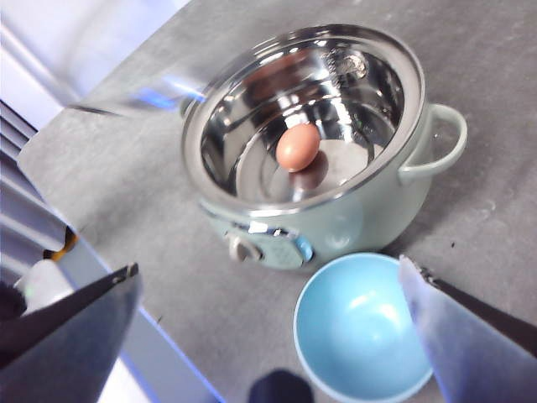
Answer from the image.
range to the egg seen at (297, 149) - 0.403 m
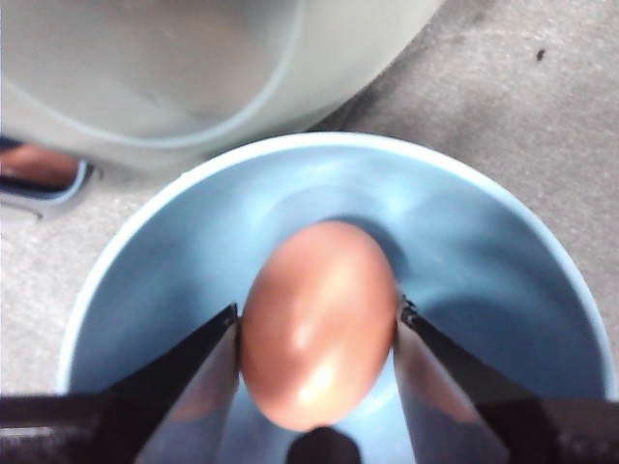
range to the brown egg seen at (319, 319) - 0.108 m
